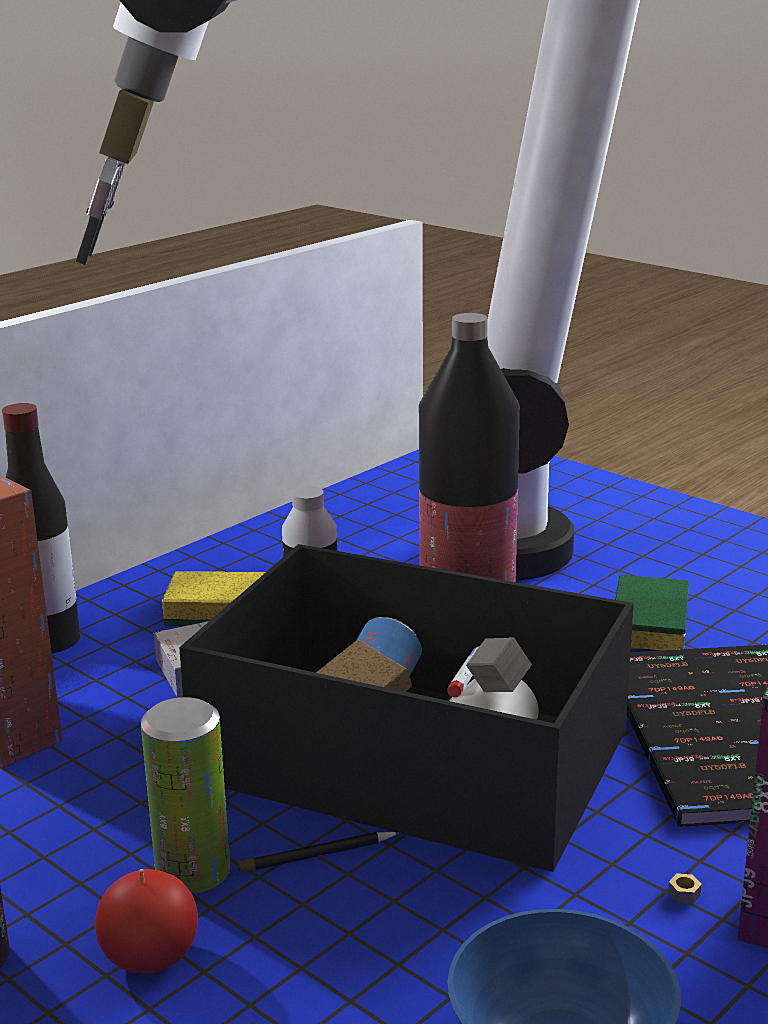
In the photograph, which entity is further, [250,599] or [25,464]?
[25,464]

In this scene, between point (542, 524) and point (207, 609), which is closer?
point (207, 609)

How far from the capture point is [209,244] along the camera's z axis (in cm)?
640.8

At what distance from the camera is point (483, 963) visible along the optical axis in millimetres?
879

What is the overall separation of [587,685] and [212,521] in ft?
2.437

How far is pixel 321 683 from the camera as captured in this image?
102.9 centimetres

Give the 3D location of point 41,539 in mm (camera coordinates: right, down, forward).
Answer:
(-307, 25, 1265)

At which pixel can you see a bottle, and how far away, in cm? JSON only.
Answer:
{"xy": [469, 460], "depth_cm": 120.3}

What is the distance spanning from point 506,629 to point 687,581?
0.273 metres

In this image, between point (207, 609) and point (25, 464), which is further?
point (207, 609)

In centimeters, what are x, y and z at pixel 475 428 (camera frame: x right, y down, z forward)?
(7.7, -7.0, 119.1)

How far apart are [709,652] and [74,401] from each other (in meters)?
0.691

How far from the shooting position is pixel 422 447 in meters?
1.229

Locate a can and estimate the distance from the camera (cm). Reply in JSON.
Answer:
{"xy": [186, 792], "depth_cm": 95.1}

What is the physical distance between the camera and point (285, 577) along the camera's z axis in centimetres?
121.3

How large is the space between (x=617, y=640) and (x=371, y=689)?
0.207 meters

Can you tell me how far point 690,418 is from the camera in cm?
420.8

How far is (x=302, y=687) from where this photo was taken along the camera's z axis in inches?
40.85

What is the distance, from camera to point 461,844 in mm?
1033
